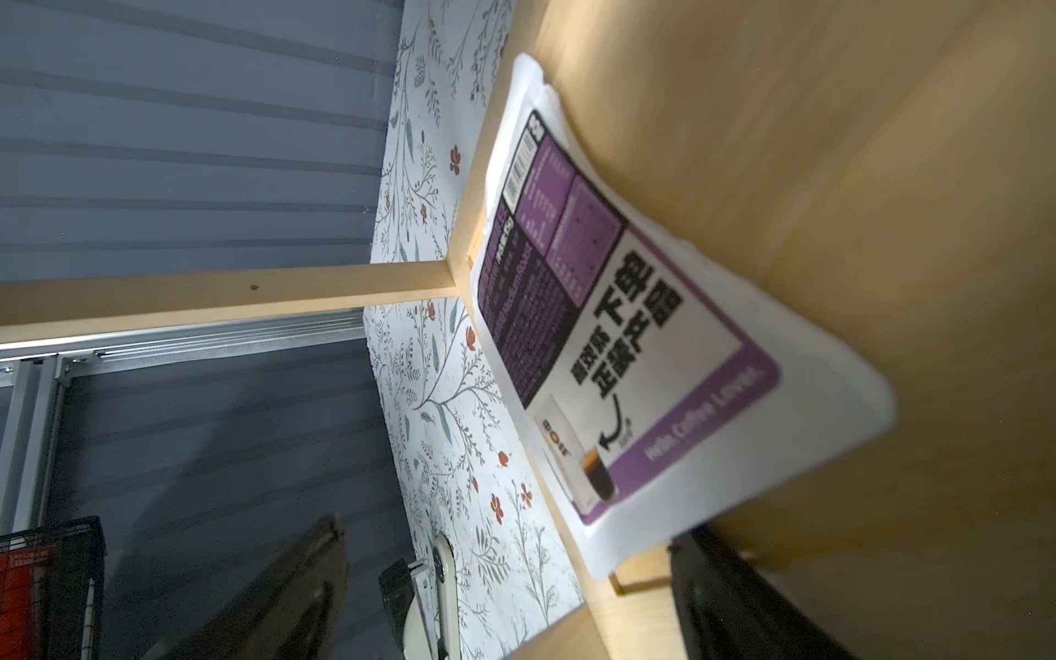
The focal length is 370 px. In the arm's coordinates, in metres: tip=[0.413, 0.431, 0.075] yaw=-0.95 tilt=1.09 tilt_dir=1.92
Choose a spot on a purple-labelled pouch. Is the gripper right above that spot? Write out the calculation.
Purple-labelled pouch: at (630, 341)
Spot straight below the gripper: (601, 497)
Offset right in the image ≈ 0.005 m
Offset up in the image ≈ 0.045 m
Image right, in the arm's axes = (cos(yaw), sin(yaw)) = (cos(-0.95), sin(-0.95)) = (0.582, -0.813)
Image up, in the arm's axes = (-sin(yaw), cos(yaw)) = (0.813, 0.582)
Move = offset right × image right + offset up × image up = 0.005 × (0.582, -0.813) + 0.045 × (0.813, 0.582) = (0.039, 0.022) m
Target = tip + move = (0.413, 0.431) + (0.039, 0.022) = (0.452, 0.453) m
Length of the move = √(0.039² + 0.022²) = 0.045 m
Lined up (within 0.02 m)? 0.045 ≥ 0.02, so no
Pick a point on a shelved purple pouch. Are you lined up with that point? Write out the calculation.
Shelved purple pouch: at (601, 320)
Spot straight below the gripper: (601, 497)
Offset right in the image ≈ -0.005 m
Offset up in the image ≈ 0.049 m
Image right, in the arm's axes = (cos(yaw), sin(yaw)) = (cos(-0.95), sin(-0.95)) = (0.582, -0.813)
Image up, in the arm's axes = (-sin(yaw), cos(yaw)) = (0.813, 0.582)
Move = offset right × image right + offset up × image up = -0.005 × (0.582, -0.813) + 0.049 × (0.813, 0.582) = (0.037, 0.033) m
Target = tip + move = (0.413, 0.431) + (0.037, 0.033) = (0.450, 0.464) m
Length of the move = √(0.037² + 0.033²) = 0.050 m
Lined up (within 0.02 m)? 0.050 ≥ 0.02, so no
